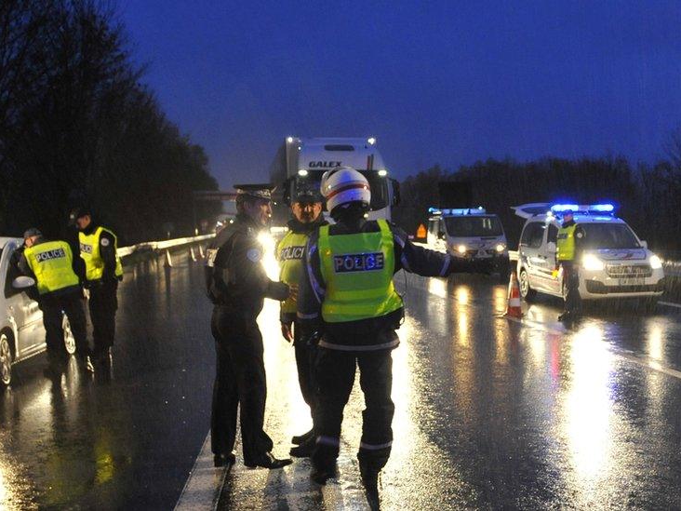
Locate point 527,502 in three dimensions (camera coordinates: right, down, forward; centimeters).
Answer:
(108, 141, 553)

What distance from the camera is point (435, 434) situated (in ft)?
24.0

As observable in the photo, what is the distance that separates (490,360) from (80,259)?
4.74 meters

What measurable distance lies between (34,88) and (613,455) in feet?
107

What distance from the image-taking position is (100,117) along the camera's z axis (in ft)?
147

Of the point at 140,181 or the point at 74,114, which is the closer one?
the point at 74,114

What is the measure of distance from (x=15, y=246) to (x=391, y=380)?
22.8 feet

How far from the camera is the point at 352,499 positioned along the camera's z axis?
5621mm

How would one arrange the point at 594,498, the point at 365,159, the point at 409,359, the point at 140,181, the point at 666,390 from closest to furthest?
the point at 594,498 < the point at 666,390 < the point at 409,359 < the point at 365,159 < the point at 140,181

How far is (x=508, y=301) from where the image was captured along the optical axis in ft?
54.2

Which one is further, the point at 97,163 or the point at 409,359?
the point at 97,163

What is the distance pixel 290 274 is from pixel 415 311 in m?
10.5

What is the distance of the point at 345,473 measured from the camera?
20.4ft

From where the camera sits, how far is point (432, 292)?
21.5 m

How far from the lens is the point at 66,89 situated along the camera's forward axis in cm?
4115

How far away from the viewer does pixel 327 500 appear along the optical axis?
18.4 feet

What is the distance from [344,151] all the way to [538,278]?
8.06 meters

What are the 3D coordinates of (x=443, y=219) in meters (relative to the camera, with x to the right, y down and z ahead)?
(3.06, -1.08, 28.73)

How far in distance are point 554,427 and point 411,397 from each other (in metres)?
1.67

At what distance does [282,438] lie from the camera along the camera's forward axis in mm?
7250

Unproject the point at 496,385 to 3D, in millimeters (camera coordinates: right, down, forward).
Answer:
(1527, 1277, 9449)

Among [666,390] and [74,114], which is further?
[74,114]

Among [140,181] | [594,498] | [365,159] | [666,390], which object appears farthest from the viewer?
[140,181]
